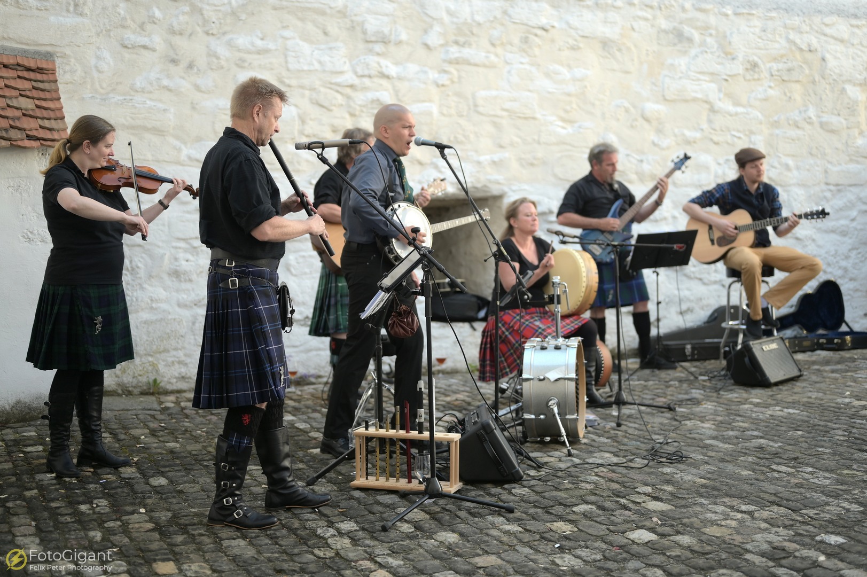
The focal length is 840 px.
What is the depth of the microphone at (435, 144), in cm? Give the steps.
Opposite edges: (414, 137), (453, 148)
Real size across the view ≈ 20.6 cm
Size in pixels = √((453 - 414)² + (148 - 137)²) = 41 px
Depth = focal length × real size / size in pixels = 840 × 20.6 / 41 = 422.0 cm
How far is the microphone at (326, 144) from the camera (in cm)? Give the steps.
Opposite edges: (294, 147), (367, 142)
Real size across the view ≈ 32.4 cm
Size in pixels = √((367 - 294)² + (147 - 142)²) = 73 px
Depth = focal length × real size / size in pixels = 840 × 32.4 / 73 = 372.8 cm
